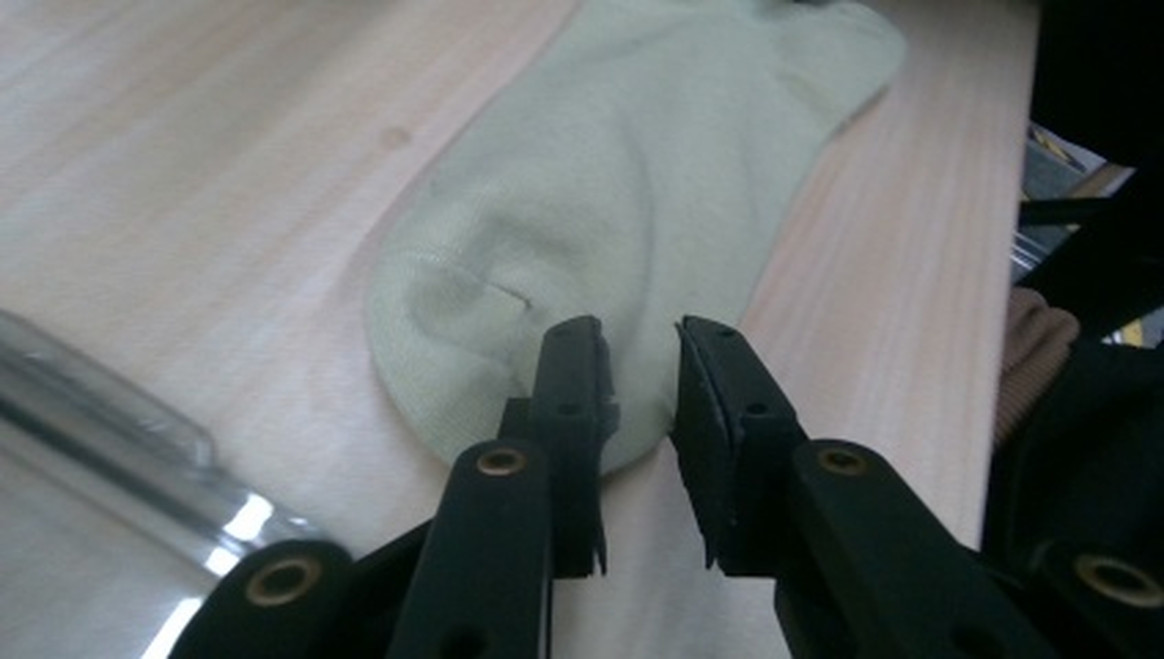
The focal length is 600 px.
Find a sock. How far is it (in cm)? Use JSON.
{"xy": [599, 201], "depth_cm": 11.7}
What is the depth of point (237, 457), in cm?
9.4
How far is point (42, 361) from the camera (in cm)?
9.0
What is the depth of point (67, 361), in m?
0.092
